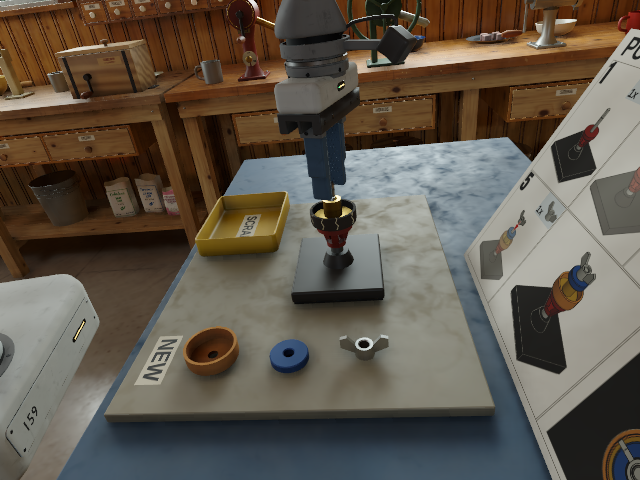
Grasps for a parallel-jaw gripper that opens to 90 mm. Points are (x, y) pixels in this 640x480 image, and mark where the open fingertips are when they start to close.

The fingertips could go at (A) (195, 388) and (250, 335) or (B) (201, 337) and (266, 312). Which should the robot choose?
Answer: A

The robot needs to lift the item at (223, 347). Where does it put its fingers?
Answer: [[176, 368], [248, 341]]

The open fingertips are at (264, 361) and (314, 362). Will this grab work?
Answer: Yes

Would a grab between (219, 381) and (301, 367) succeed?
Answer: No

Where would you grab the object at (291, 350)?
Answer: [[260, 365], [318, 351]]

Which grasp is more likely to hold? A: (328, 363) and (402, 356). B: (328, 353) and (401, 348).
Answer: B

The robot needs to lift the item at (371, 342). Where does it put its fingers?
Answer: [[363, 336], [365, 364]]

